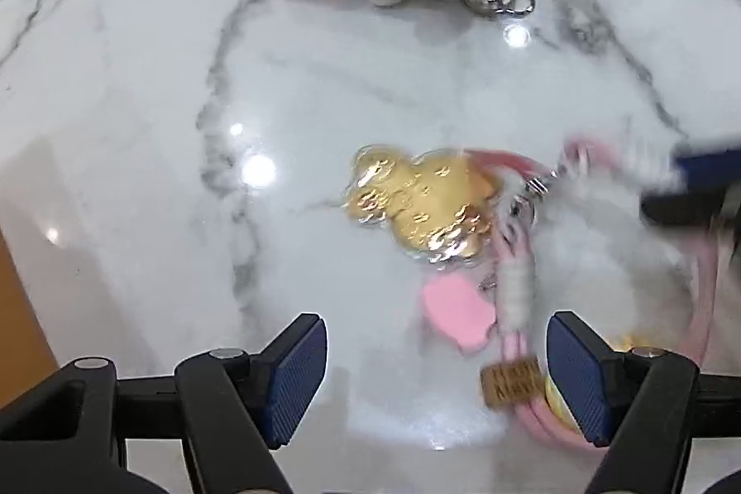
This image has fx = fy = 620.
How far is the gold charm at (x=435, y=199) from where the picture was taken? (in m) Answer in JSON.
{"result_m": 0.26}
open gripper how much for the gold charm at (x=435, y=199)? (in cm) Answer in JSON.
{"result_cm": 4}
